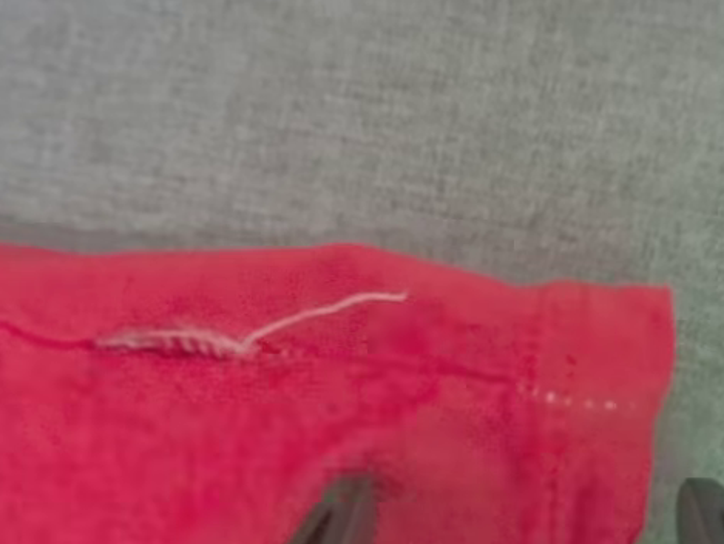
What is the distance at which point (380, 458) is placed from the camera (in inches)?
4.30

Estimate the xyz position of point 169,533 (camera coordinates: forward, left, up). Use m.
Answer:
(0.116, 0.029, -0.039)

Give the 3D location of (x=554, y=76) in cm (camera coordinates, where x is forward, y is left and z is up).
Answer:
(11.9, -2.9, 2.9)

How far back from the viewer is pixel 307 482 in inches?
4.39

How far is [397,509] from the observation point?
0.354 feet

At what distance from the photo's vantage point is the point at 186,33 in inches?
5.27

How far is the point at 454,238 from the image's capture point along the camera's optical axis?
0.384ft

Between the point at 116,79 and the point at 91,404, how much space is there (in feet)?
0.17

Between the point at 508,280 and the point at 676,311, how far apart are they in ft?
0.08

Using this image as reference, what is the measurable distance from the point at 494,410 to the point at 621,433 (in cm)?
1.8

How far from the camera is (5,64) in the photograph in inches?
5.51

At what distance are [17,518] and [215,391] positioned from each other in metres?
0.04

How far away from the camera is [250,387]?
0.12m

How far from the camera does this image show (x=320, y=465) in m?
0.11

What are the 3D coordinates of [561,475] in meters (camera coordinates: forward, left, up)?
(0.102, -0.028, -0.028)

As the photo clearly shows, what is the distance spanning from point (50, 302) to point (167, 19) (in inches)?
1.87

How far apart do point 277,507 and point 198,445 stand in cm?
1.5

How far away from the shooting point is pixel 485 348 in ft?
0.35
